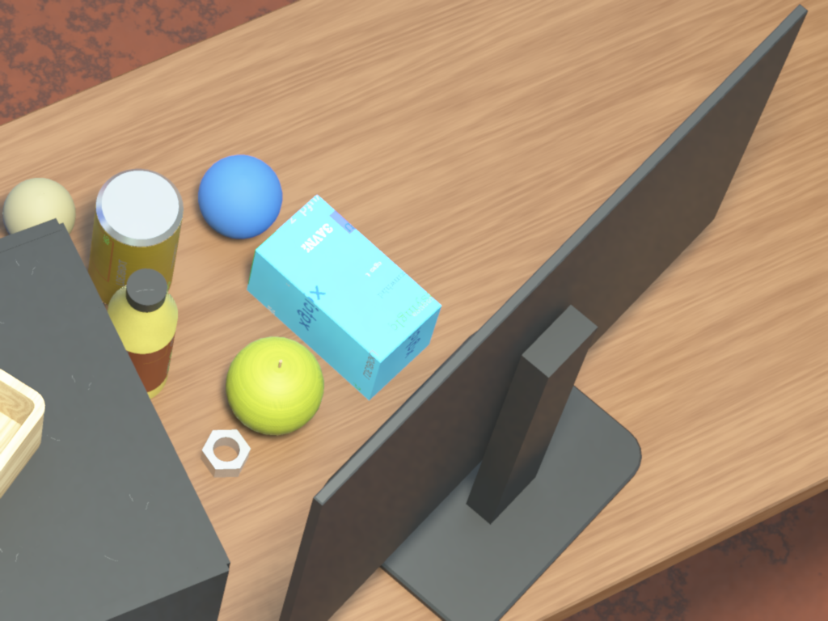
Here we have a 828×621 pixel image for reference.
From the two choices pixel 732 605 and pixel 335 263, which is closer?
pixel 335 263

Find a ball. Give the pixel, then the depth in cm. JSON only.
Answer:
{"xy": [38, 205], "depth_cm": 281.3}

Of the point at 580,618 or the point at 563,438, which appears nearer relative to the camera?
the point at 563,438

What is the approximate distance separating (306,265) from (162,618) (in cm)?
32.9

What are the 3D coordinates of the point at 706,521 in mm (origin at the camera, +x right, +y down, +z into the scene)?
(227, 164, 2834)

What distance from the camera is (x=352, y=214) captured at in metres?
2.91

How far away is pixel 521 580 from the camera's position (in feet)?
9.12

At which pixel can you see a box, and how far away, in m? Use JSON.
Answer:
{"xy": [343, 297], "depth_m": 2.796}

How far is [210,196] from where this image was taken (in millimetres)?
2841

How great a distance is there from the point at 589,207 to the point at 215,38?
1.092 ft

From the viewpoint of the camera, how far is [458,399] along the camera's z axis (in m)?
2.49

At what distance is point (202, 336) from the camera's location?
2.85m

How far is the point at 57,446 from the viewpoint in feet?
8.59

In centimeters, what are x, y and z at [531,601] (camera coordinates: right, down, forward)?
(9.0, 22.2, 278.5)

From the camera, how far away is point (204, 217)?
2857 millimetres

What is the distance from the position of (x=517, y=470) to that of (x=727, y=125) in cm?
31.1

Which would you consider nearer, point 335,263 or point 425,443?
point 425,443

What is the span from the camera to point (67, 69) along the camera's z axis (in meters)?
3.63

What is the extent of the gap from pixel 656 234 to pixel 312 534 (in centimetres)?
42.8
